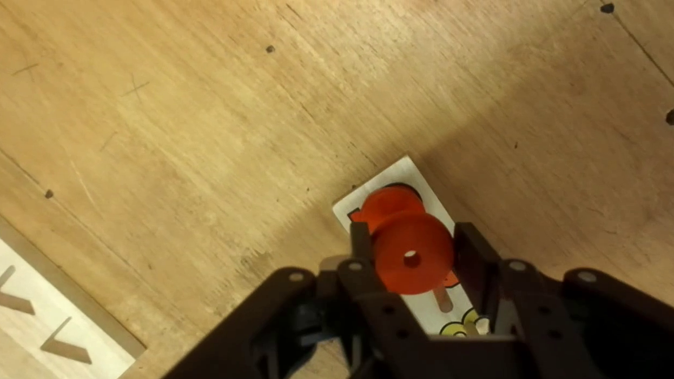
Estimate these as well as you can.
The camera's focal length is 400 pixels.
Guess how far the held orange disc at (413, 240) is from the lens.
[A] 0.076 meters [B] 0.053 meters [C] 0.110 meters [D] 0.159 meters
D
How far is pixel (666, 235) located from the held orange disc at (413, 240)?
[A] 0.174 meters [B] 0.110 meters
A
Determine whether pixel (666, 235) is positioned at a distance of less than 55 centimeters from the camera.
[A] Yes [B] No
A
